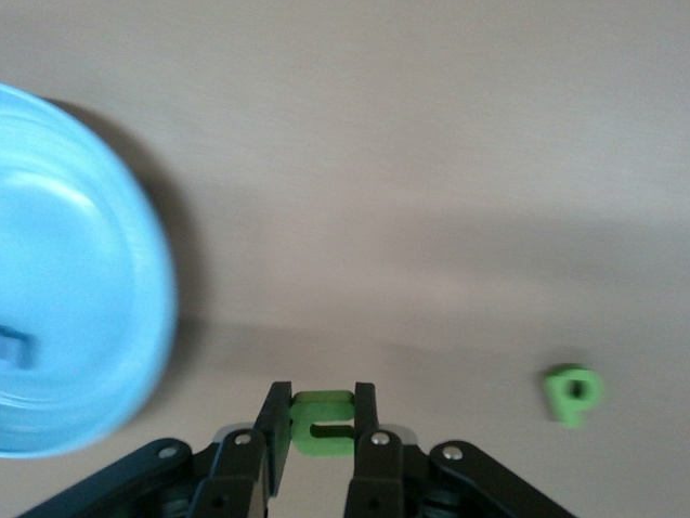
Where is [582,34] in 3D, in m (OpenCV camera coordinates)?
(0.113, -0.107, 0.198)

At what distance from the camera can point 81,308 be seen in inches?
9.22

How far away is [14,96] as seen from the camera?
7.70 inches

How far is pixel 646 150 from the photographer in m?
0.204

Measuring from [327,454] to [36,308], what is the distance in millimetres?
192

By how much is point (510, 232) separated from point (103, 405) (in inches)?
9.33

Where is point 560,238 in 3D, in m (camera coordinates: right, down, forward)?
(0.111, -0.010, 0.214)

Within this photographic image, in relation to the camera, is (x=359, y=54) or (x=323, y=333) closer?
(x=359, y=54)

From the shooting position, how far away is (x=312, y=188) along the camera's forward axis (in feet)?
0.717

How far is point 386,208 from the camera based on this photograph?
0.218 metres

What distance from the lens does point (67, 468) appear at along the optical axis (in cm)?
25.9

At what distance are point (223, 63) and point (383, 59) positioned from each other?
80 mm

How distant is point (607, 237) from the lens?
21.2cm

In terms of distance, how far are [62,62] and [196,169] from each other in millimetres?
88

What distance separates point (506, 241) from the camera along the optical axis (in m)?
0.216

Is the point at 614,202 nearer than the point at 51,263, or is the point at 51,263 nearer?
the point at 614,202
